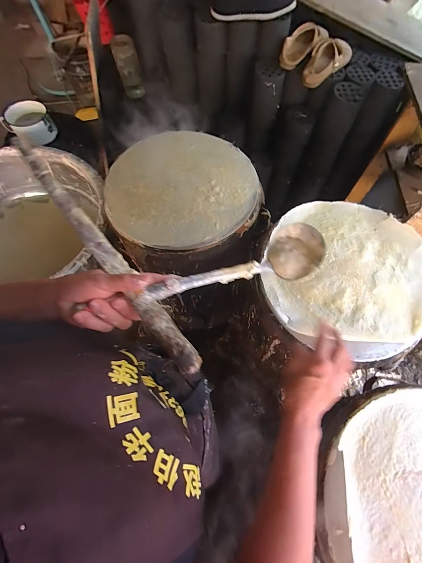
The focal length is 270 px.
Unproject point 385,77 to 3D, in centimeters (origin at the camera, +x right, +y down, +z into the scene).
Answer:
(59.0, -67.3, 90.7)

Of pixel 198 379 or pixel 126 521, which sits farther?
pixel 198 379

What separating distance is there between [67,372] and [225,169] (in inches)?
23.47

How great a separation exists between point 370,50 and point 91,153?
1086mm

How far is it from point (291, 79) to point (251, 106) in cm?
15.4

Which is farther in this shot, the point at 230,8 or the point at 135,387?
the point at 230,8

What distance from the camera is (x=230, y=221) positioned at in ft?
2.111

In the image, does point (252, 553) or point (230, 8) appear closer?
point (252, 553)

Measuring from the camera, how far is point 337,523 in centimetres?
37.5

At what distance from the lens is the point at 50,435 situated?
0.215m

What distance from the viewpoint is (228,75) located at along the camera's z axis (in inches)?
39.44

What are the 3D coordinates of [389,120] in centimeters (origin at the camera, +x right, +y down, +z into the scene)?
(63.9, -56.1, 94.6)

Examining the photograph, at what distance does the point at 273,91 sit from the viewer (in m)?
0.951

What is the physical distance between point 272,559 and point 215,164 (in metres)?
0.733

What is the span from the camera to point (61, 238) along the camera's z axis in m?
1.209

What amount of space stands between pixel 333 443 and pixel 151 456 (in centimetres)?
33.8

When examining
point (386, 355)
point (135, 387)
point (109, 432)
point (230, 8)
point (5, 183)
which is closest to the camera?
point (109, 432)

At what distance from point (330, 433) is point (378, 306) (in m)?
0.268

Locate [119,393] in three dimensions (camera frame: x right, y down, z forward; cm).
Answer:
(-9.3, 11.9, 28.2)

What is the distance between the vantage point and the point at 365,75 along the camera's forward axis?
0.913 m

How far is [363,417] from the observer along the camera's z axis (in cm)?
43.8

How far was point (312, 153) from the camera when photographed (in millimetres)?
1019

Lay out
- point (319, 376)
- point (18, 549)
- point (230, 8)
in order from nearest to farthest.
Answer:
point (18, 549)
point (319, 376)
point (230, 8)
